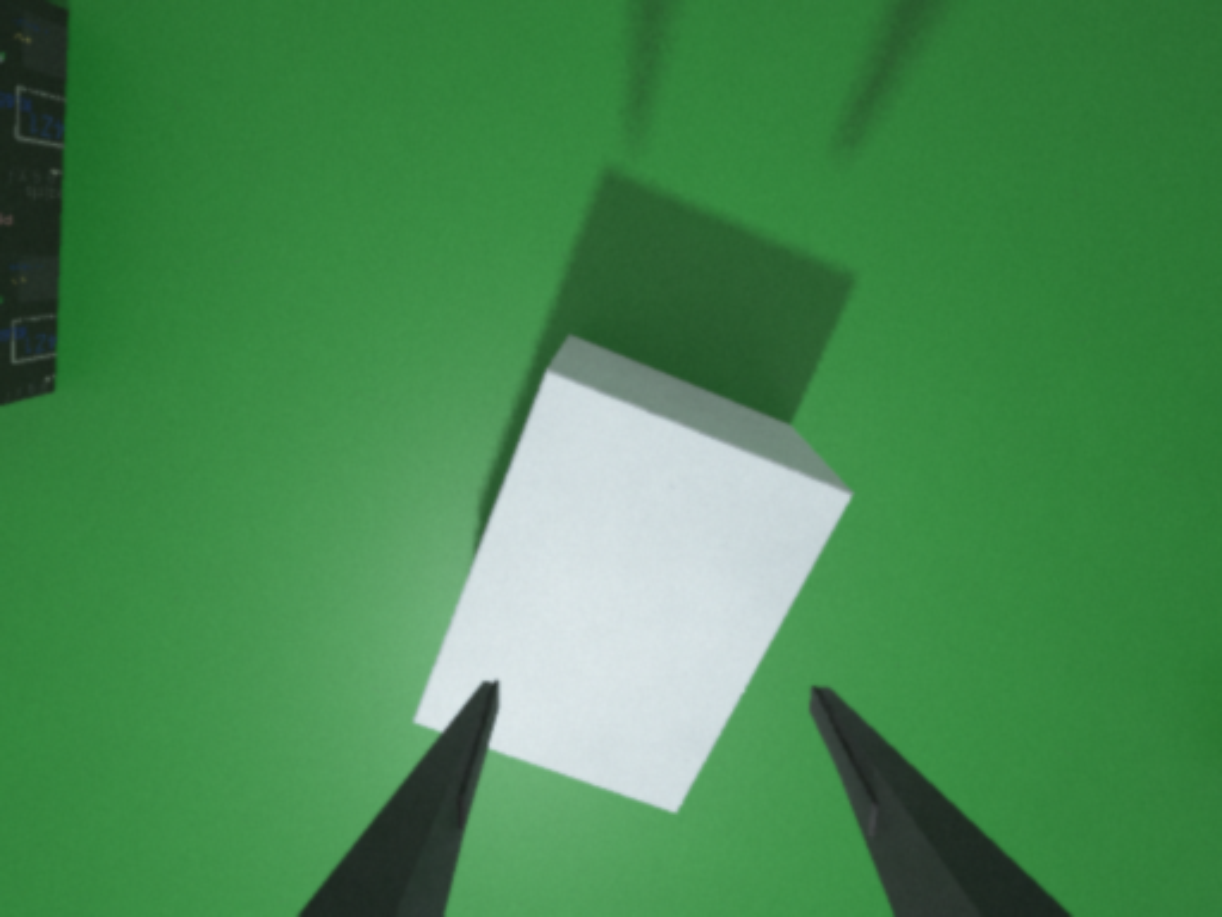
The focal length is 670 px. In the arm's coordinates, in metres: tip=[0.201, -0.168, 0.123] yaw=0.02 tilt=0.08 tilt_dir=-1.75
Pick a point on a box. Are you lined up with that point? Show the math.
Box: pixel (631, 574)
Spot straight below the gripper: (645, 541)
Error right in the picture ≈ -0.004 m
Error up in the picture ≈ -0.012 m
Picture right, in the arm's axes = (cos(yaw), sin(yaw)) = (cos(0.02), sin(0.02)) = (1.000, 0.020)
Picture up, in the arm's axes = (-sin(yaw), cos(yaw)) = (-0.020, 1.000)
Move = error right × picture right + error up × picture up = -0.004 × (1.000, 0.020) + (-0.012) × (-0.020, 1.000) = (-0.004, -0.012) m
New position = tip + move = (0.201, -0.168) + (-0.004, -0.012) = (0.197, -0.180) m
Distance to move = √((-0.004)² + (-0.012)²) = 0.013 m
Lined up (within 0.02 m)? 0.013 < 0.02, so yes
